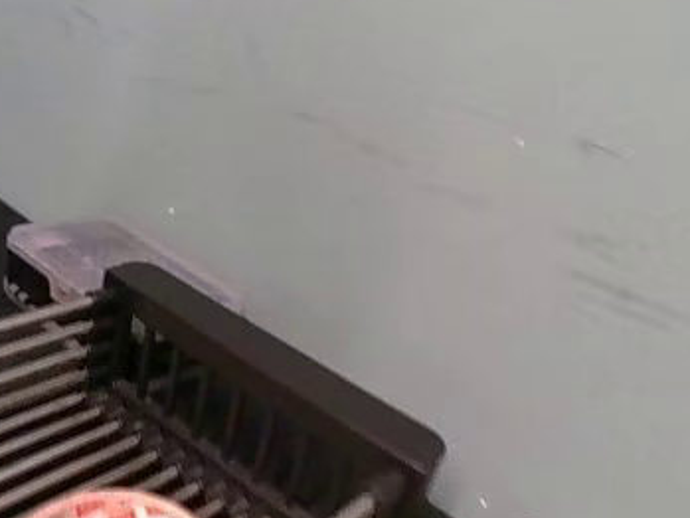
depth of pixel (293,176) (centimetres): 48.8
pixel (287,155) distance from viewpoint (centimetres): 48.9
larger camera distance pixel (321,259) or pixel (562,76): pixel (321,259)
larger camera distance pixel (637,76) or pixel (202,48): pixel (202,48)
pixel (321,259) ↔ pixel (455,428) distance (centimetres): 13.1
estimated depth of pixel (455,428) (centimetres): 44.5
